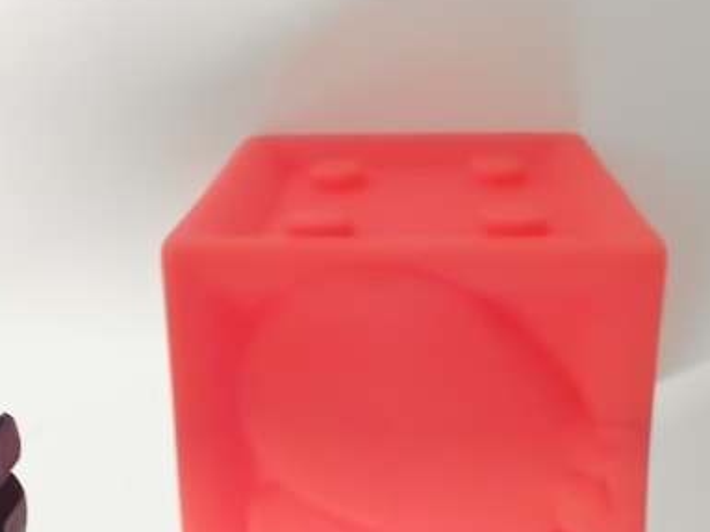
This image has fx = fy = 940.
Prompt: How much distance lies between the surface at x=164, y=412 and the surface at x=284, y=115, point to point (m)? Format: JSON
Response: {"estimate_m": 0.056}

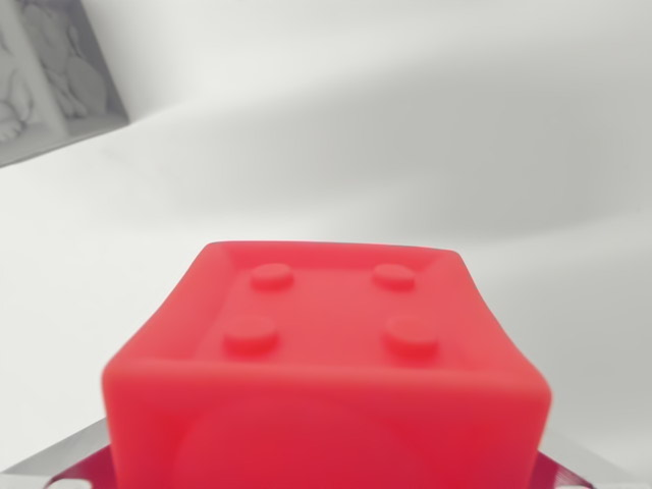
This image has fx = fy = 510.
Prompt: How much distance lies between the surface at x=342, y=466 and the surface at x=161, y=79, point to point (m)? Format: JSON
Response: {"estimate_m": 0.182}

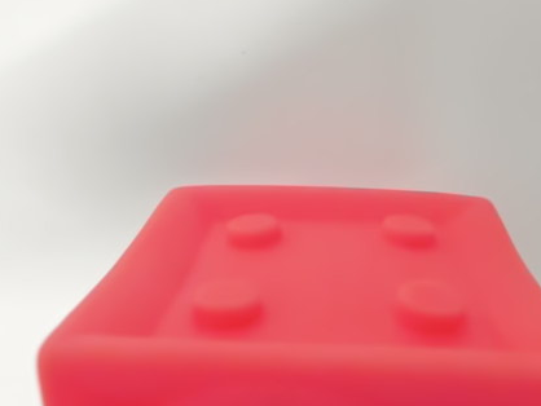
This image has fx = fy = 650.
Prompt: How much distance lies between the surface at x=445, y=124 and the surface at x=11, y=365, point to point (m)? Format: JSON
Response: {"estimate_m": 0.115}

